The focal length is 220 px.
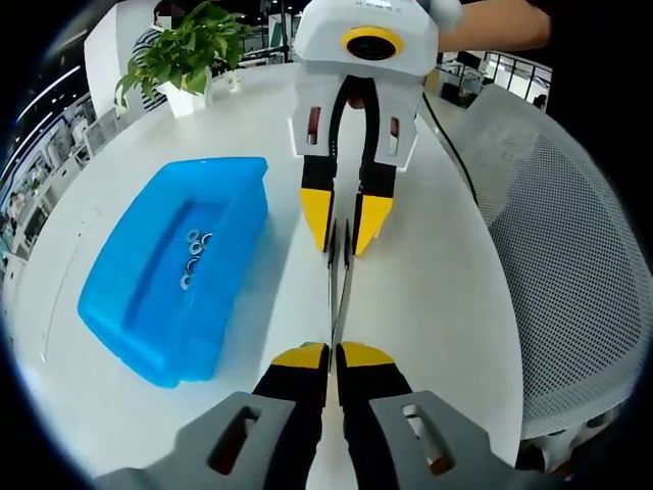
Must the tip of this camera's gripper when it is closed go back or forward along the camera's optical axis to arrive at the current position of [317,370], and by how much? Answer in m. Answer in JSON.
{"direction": "back", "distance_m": 0.038}

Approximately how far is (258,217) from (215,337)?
0.10m

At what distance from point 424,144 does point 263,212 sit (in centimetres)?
27.7

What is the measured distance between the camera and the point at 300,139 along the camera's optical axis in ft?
0.41

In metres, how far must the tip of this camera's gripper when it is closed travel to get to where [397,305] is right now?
0.05

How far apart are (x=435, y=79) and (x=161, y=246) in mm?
5537

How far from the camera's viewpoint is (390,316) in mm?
136

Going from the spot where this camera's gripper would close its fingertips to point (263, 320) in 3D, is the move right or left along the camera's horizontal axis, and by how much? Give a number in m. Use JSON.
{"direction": "left", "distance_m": 0.048}

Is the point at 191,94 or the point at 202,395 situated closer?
the point at 202,395

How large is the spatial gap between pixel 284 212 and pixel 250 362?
5.09 inches

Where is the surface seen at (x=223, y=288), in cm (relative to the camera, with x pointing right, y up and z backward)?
(-6.6, -2.7, -12.1)

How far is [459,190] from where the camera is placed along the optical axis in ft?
0.74

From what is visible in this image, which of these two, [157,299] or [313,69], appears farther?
[157,299]

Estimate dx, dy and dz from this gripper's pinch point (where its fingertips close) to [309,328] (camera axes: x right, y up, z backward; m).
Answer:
(-0.017, 0.005, -0.015)

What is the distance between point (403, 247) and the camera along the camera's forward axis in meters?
0.17

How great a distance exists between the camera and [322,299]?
14.3 cm

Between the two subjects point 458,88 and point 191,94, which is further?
point 458,88

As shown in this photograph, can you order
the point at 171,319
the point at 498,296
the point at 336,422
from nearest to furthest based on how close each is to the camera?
the point at 336,422
the point at 171,319
the point at 498,296

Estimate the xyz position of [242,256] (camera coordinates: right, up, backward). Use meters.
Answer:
(-0.063, -0.008, -0.145)

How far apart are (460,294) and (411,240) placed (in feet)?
0.21

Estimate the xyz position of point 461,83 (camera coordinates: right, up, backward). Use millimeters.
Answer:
(2973, 3673, -3130)

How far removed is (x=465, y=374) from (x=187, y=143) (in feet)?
1.61

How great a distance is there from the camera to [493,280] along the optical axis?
153 millimetres

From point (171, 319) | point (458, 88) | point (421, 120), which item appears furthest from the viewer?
point (458, 88)

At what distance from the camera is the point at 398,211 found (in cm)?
19.7

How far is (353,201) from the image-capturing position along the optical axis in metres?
0.20

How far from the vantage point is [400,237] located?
178 millimetres
